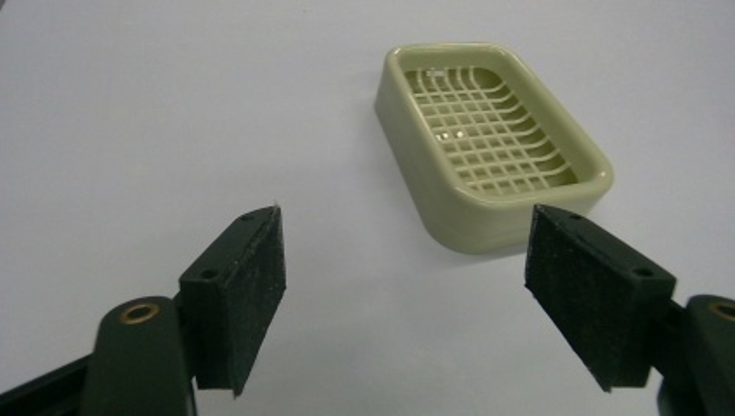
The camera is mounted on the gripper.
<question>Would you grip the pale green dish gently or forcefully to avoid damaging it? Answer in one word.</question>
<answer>Gently</answer>
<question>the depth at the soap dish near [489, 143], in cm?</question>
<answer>20.1 cm.</answer>
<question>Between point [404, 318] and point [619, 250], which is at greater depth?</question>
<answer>Point [404, 318].</answer>
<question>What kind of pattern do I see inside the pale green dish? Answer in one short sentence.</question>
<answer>It has a grid of crisscrossing bars with openings between them.</answer>
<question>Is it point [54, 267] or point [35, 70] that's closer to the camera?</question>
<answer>Point [54, 267].</answer>
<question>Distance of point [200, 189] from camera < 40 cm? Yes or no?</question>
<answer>Yes.</answer>
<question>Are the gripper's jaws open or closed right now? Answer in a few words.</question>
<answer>They are open.</answer>
